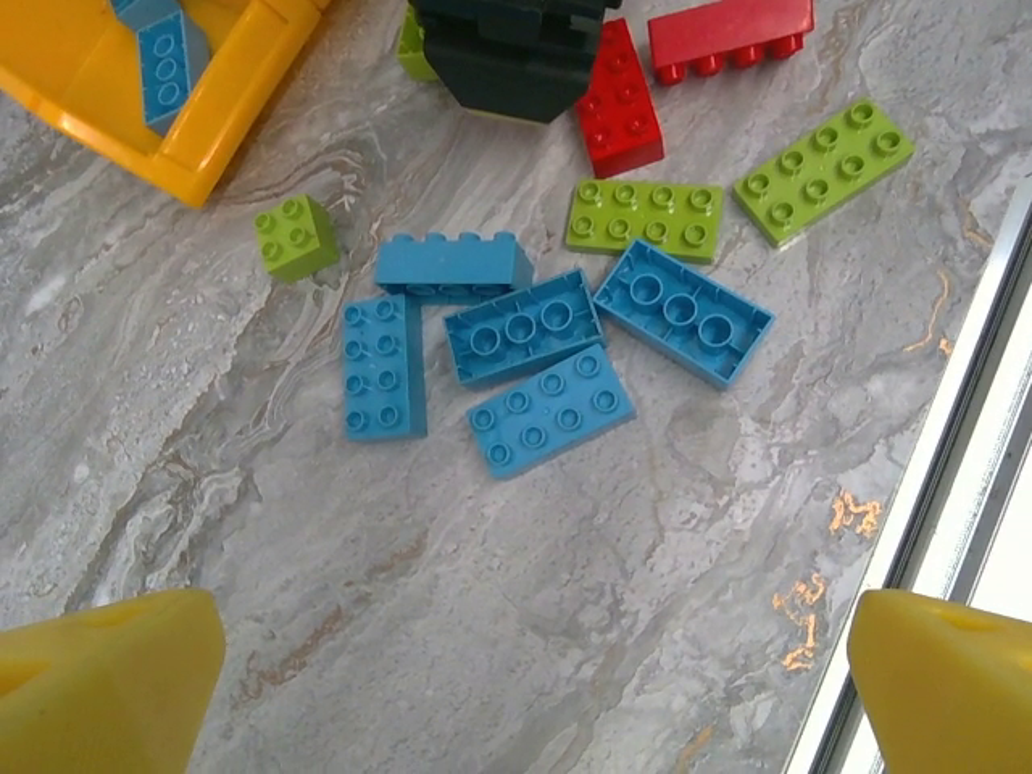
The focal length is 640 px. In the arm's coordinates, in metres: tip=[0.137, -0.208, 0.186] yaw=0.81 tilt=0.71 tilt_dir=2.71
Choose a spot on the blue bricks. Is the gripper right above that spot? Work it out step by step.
Blue bricks: pixel (523, 324)
Spot straight below the gripper: (650, 565)
Offset right in the picture ≈ -0.047 m
Offset up in the picture ≈ 0.100 m
Picture right, in the arm's axes = (cos(yaw), sin(yaw)) = (cos(0.81), sin(0.81)) = (0.689, 0.724)
Picture up, in the arm's axes = (-sin(yaw), cos(yaw)) = (-0.724, 0.689)
Move = offset right × picture right + offset up × picture up = -0.047 × (0.689, 0.724) + 0.100 × (-0.724, 0.689) = (-0.105, 0.035) m
Target = tip + move = (0.137, -0.208) + (-0.105, 0.035) = (0.032, -0.173) m
Length of the move = √((-0.105)² + 0.035²) = 0.111 m
Lined up (within 0.02 m)? 0.111 ≥ 0.02, so no
